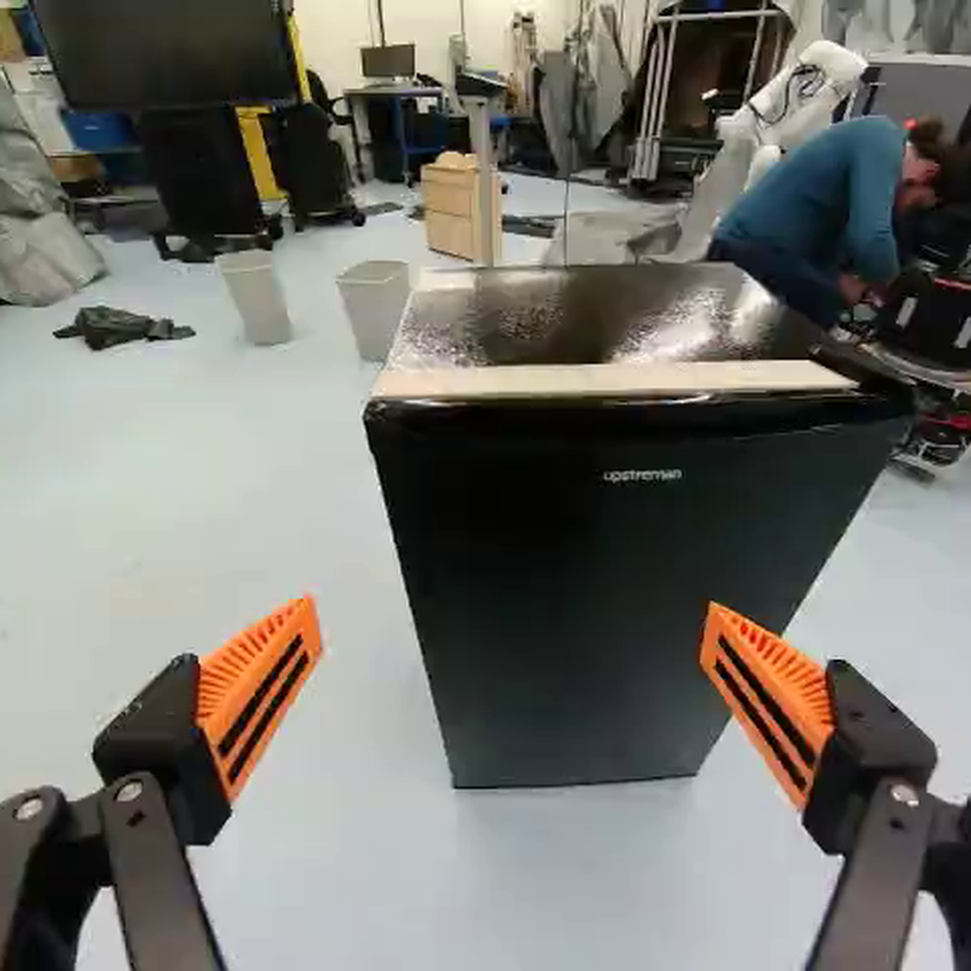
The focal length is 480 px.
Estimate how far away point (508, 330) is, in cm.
52.0
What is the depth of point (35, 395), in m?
2.061
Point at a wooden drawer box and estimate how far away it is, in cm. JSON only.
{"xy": [460, 213], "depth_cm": 326.0}
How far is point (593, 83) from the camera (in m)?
6.351
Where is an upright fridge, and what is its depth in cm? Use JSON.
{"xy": [630, 587], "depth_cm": 52.5}
